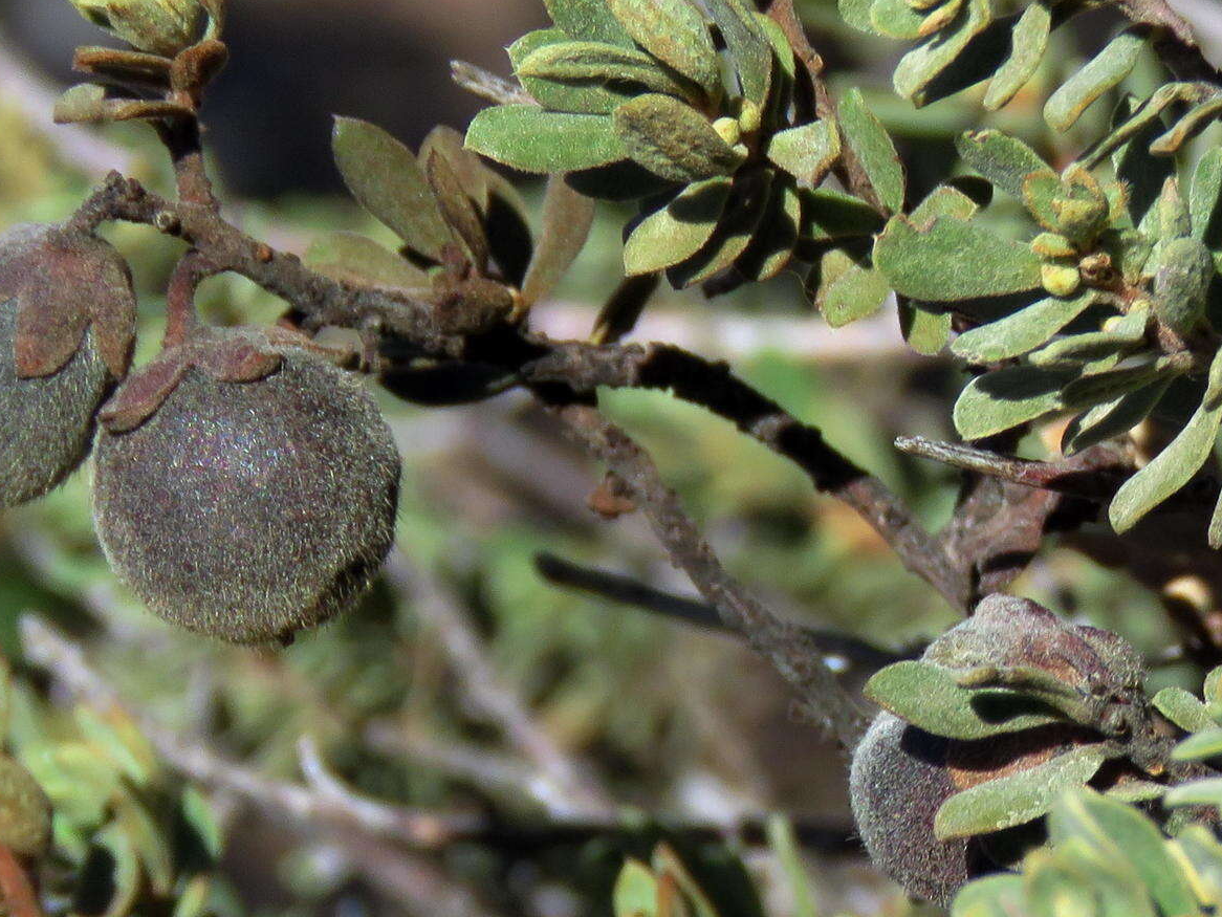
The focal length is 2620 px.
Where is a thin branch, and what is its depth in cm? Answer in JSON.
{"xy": [693, 607], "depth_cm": 19.1}
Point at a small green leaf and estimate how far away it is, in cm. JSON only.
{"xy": [955, 703], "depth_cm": 15.4}
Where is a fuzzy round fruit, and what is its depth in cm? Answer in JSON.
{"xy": [246, 487], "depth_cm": 15.9}
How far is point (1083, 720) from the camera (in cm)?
15.5
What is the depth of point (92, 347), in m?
0.163
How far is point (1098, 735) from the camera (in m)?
0.159
